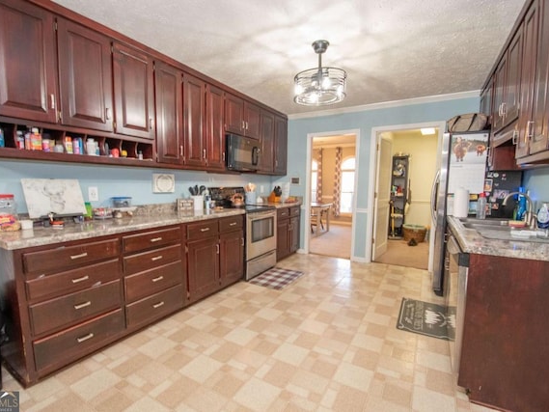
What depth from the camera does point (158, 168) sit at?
283 centimetres

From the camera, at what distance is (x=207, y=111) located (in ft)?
9.88

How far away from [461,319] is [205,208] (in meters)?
2.58

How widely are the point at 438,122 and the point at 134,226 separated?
3843 mm

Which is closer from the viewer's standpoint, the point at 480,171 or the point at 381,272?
the point at 480,171

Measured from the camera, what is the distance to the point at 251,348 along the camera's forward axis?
2020mm

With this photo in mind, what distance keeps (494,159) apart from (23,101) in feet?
12.6

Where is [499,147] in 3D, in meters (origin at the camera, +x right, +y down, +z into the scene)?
(2.11, -0.55, 2.59)

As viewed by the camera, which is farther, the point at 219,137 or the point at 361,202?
the point at 361,202

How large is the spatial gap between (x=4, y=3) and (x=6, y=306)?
6.09 feet

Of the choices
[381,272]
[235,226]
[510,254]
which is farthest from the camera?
[381,272]

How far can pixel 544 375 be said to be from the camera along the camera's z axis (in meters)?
1.45

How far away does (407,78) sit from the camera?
2.98m

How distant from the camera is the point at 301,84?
7.34 feet

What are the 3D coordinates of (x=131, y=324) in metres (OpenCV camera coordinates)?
(-1.14, 0.94, 2.09)

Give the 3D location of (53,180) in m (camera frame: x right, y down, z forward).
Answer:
(-1.75, -0.20, 2.06)

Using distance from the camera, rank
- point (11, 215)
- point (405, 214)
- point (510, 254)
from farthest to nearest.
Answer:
1. point (405, 214)
2. point (11, 215)
3. point (510, 254)

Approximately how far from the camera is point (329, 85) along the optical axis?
2.11 meters

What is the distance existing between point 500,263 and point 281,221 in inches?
112

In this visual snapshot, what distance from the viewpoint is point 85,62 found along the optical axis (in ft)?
6.38

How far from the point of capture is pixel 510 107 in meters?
2.06

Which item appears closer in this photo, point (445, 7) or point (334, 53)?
point (445, 7)

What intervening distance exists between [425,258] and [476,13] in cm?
367
